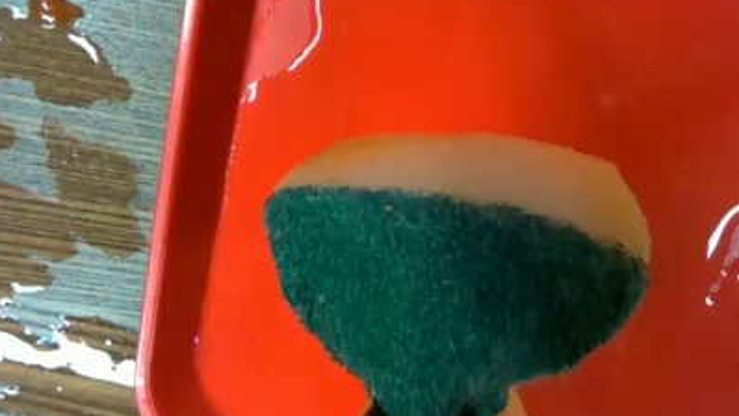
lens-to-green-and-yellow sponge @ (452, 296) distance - 7 cm
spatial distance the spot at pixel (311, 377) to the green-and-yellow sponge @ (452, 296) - 13 cm
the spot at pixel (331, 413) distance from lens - 19 cm
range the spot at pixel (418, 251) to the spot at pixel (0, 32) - 15 cm
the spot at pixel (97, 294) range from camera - 18 cm
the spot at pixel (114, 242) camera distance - 18 cm
